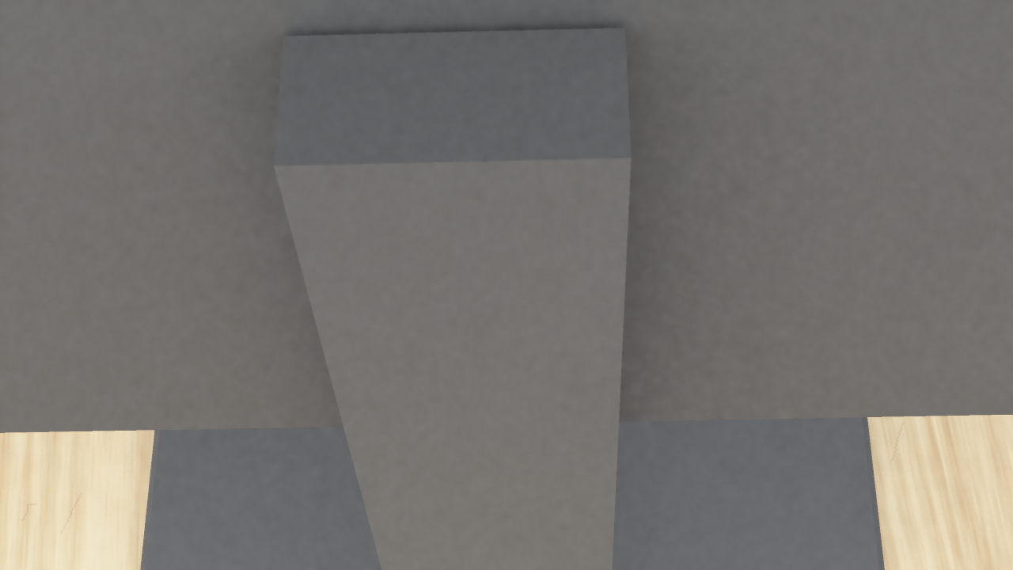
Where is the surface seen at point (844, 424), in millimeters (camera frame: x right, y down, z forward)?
(103, 43, 547)

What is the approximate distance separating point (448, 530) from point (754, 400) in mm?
76

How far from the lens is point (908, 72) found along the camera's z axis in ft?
0.986

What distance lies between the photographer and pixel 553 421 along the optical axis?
1.171 ft

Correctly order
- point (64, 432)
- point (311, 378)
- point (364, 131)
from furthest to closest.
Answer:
point (64, 432)
point (311, 378)
point (364, 131)

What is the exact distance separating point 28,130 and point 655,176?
112mm

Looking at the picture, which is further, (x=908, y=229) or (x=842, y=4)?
(x=908, y=229)

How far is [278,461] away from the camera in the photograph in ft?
1.797

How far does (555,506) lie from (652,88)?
4.84 inches

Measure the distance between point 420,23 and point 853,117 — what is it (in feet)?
0.259

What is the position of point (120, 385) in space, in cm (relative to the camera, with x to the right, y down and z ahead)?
(-8.6, 2.3, 40.2)

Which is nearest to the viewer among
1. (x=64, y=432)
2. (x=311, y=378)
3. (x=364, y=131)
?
(x=364, y=131)

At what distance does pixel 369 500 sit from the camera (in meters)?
0.392

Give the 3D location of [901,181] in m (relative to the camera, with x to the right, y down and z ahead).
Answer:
(0.073, -0.019, 0.330)

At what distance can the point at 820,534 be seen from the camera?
0.530m

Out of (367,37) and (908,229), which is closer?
(367,37)

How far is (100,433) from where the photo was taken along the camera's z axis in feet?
1.855

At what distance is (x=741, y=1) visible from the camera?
28.4 centimetres

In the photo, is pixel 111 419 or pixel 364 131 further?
pixel 111 419

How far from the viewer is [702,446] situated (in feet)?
1.788

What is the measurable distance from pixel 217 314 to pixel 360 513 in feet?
0.582

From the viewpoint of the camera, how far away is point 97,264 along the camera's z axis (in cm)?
35.5

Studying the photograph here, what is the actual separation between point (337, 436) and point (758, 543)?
0.431 ft
